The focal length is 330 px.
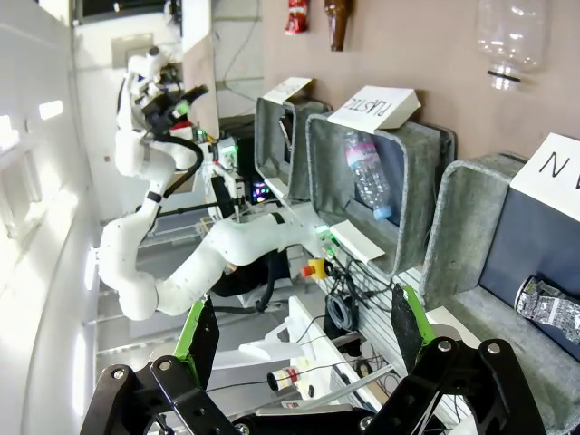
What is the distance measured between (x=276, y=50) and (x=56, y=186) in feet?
12.98

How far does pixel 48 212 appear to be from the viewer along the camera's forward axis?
124.11 inches

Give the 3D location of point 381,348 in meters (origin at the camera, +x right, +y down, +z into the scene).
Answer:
(0.292, 0.397, 0.974)

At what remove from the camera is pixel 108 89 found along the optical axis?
461.3 centimetres

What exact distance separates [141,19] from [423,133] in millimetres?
5746

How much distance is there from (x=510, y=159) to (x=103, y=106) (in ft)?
19.23

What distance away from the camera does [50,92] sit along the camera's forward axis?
3.45 metres

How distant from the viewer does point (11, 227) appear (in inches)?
90.30

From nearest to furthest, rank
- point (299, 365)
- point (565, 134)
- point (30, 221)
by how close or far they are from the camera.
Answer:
point (565, 134) < point (299, 365) < point (30, 221)

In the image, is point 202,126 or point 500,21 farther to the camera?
point 202,126

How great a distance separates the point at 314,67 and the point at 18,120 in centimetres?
365.8

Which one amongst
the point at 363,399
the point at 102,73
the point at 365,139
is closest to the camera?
the point at 365,139

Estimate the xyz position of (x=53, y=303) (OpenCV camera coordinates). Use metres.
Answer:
(-2.492, 0.830, 2.760)

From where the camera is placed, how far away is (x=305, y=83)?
2.364ft

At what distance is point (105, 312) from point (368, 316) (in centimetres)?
364.4

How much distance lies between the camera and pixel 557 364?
28.5 centimetres

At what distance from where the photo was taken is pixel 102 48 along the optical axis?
4.27 metres

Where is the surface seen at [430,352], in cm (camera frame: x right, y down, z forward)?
(4.5, 4.1, 9.3)

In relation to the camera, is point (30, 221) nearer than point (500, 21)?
No

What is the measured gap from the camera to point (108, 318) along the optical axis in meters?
3.32

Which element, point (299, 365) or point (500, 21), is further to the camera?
point (299, 365)

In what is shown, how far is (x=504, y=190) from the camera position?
1.163ft

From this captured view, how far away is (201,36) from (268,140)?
1353mm
